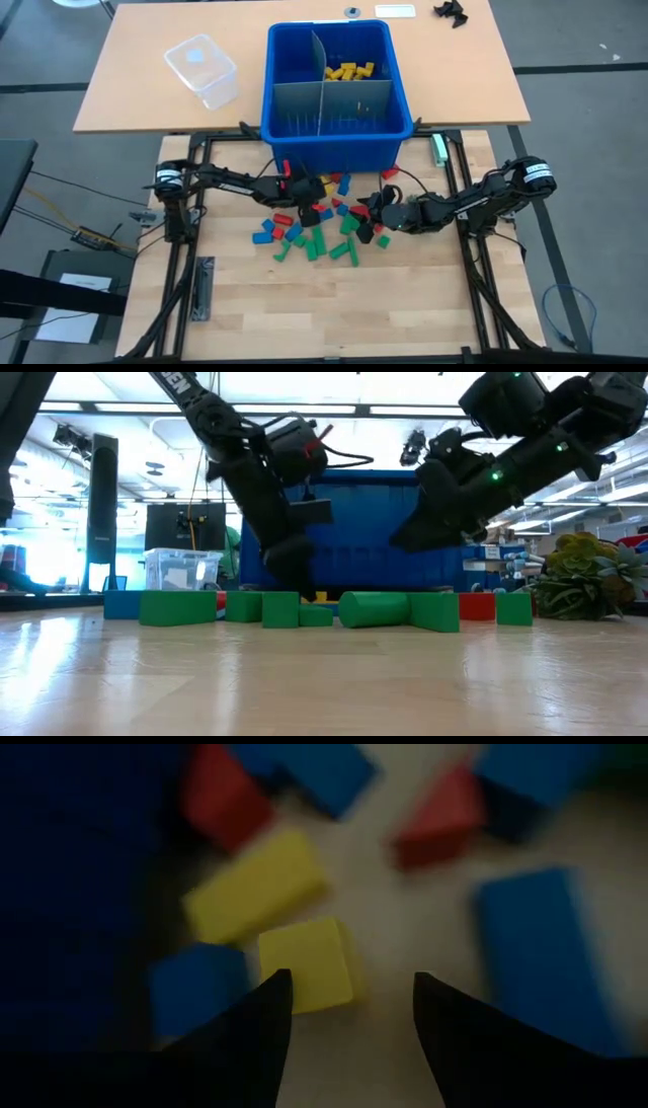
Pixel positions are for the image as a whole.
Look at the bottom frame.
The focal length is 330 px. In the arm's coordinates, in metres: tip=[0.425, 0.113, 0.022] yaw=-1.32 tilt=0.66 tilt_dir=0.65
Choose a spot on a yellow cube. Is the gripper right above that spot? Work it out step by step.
Yellow cube: pixel (303, 963)
Where the gripper would land: (356, 985)
Offset right in the picture ≈ -0.016 m
Offset up in the picture ≈ 0.007 m
Picture right, in the arm's axes = (cos(yaw), sin(yaw)) = (cos(-1.32), sin(-1.32)) = (0.248, -0.969)
Picture up, in the arm's axes = (-sin(yaw), cos(yaw)) = (0.969, 0.248)
Move = offset right × picture right + offset up × picture up = -0.016 × (0.248, -0.969) + 0.007 × (0.969, 0.248) = (0.003, 0.017) m
Target = tip + move = (0.425, 0.113) + (0.003, 0.017) = (0.428, 0.130) m
Distance to move = √(0.003² + 0.017²) = 0.017 m
Lined up (within 0.02 m)? 0.017 < 0.02, so yes
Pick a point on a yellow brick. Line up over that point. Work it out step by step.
Yellow brick: pixel (257, 896)
Where the gripper would land: (356, 985)
Offset right in the picture ≈ -0.039 m
Offset up in the picture ≈ 0.036 m
Picture right, in the arm's axes = (cos(yaw), sin(yaw)) = (cos(-1.32), sin(-1.32)) = (0.248, -0.969)
Picture up, in the arm's axes = (-sin(yaw), cos(yaw)) = (0.969, 0.248)
Move = offset right × picture right + offset up × picture up = -0.039 × (0.248, -0.969) + 0.036 × (0.969, 0.248) = (0.025, 0.047) m
Target = tip + move = (0.425, 0.113) + (0.025, 0.047) = (0.450, 0.160) m
Distance to move = √(0.025² + 0.047²) = 0.053 m
Lined up to begin with (within 0.02 m)? 0.053 ≥ 0.02, so no
